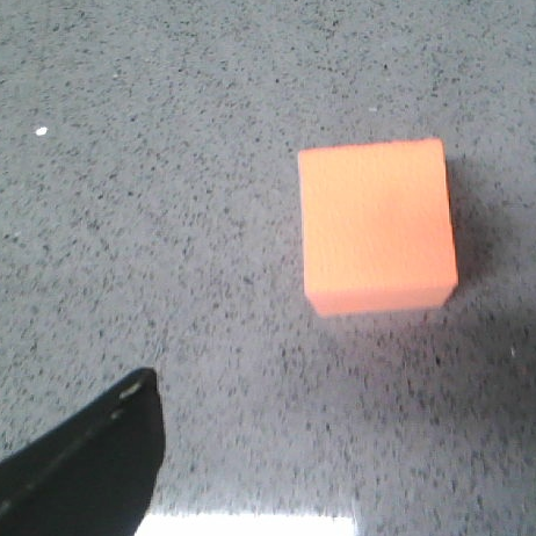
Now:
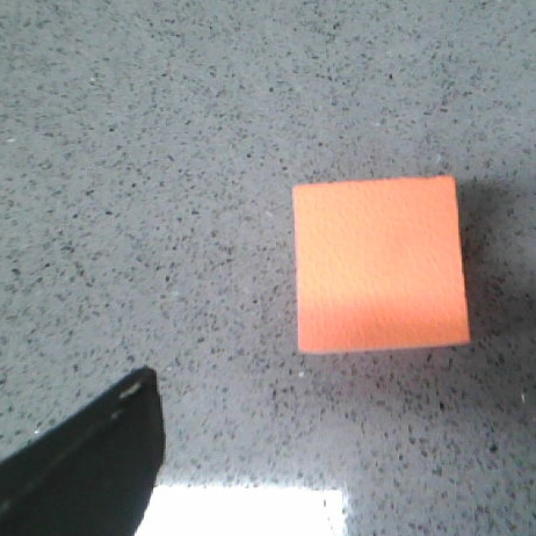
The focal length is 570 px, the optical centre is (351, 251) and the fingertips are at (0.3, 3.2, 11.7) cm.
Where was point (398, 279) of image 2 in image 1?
[393, 229]
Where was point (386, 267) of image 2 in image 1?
[382, 220]
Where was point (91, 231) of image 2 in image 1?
[114, 210]
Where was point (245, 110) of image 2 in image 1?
[254, 100]
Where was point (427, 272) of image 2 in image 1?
[419, 222]
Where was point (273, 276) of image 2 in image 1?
[281, 247]
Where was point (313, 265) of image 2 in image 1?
[317, 219]
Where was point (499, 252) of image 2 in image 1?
[487, 220]
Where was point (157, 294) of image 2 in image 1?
[175, 265]
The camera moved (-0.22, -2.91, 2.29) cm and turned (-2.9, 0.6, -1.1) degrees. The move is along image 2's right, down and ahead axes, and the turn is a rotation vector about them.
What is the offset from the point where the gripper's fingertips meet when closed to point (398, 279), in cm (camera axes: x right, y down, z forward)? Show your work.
In image 1: (393, 229)
Lens distortion: small
Corrected for the turn = (393, 229) rotated by (2.9, -0.6, 1.1) degrees = (388, 201)
Shift in y = 201 - 279 = -78 px
Pixels from centre = 201 - 251 = -50 px
Depth = (focal length * move down - pixels from centre * move ahead) / shift = (570 * (-2.91) - (-50) * 2.29) / (-78) = (-1658.7 - (-114.5)) / (-78) = -1544.2 / (-78) = 19.8 cm
Right of the camera = (x - centre x) * depth / focal length = (398 - 351) * 19.8 / 570 = 1.6 cm
Down from the camera = (y - centre y) * depth / focal length = (279 - 251) * 19.8 / 570 = 1.0 cm
Offset = (right, down, depth) - fingertips = (1.6, 1.0, 19.8) - (0.3, 3.2, 11.7) = (1.3, -2.2, 8.1) cm
Would closing now pinch that exact spot? no
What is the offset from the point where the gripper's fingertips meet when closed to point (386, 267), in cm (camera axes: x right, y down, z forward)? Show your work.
In image 1: (382, 220)
Lens distortion: small
Corrected for the turn = (382, 220) rotated by (2.9, -0.6, 1.1) degrees = (377, 192)
Shift in y = 192 - 267 = -75 px
Pixels from centre = 192 - 251 = -59 px
Depth = (focal length * move down - pixels from centre * move ahead) / shift = (570 * (-2.91) - (-59) * 2.29) / (-75) = (-1658.7 - (-135.11)) / (-75) = -1523.59 / (-75) = 20.3 cm
Right of the camera = (x - centre x) * depth / focal length = (386 - 351) * 20.3 / 570 = 1.2 cm
Down from the camera = (y - centre y) * depth / focal length = (267 - 251) * 20.3 / 570 = 0.6 cm
Offset = (right, down, depth) - fingertips = (1.2, 0.6, 20.3) - (0.3, 3.2, 11.7) = (0.9, -2.6, 8.6) cm
Would closing now pinch that exact spot? no
